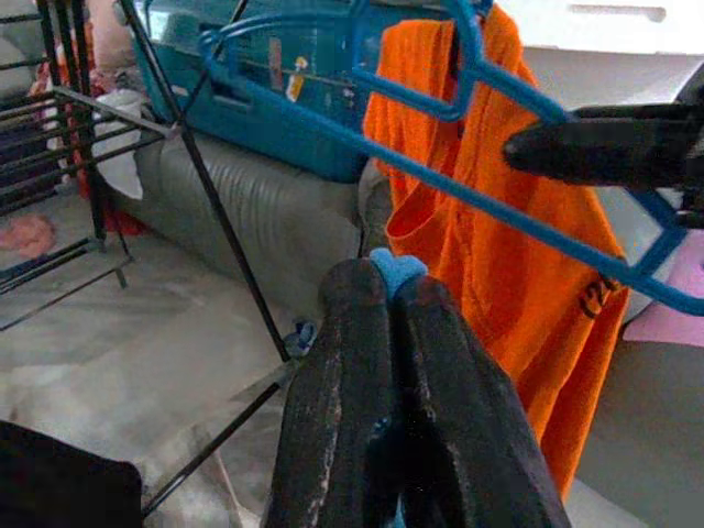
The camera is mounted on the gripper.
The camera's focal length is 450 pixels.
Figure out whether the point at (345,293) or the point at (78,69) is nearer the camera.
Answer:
The point at (345,293)
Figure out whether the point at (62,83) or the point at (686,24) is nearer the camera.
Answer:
The point at (686,24)
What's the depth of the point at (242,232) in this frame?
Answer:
81.5 centimetres
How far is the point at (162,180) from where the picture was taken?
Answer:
84.2 centimetres
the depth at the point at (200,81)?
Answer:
74.9 centimetres
